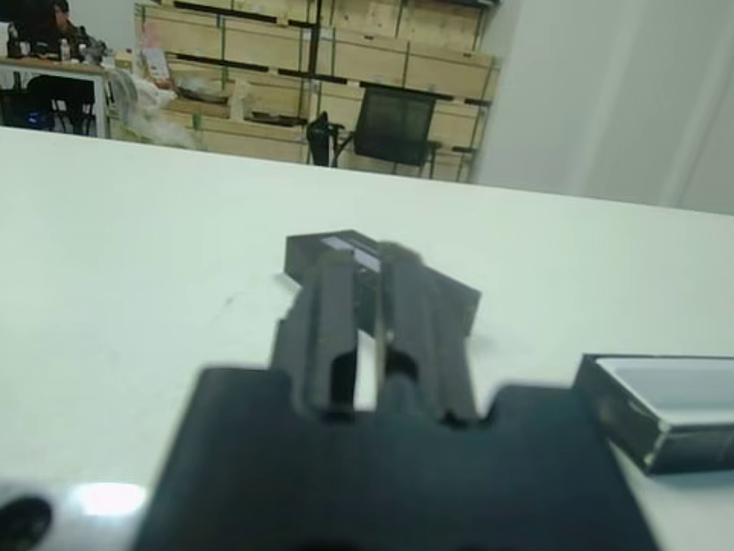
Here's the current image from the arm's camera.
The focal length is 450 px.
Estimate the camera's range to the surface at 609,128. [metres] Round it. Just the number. 2.42
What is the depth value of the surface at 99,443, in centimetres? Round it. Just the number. 15
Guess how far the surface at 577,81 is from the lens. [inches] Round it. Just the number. 93
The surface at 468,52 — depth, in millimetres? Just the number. 2639
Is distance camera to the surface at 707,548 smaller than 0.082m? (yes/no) no
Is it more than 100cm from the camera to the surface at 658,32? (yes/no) yes
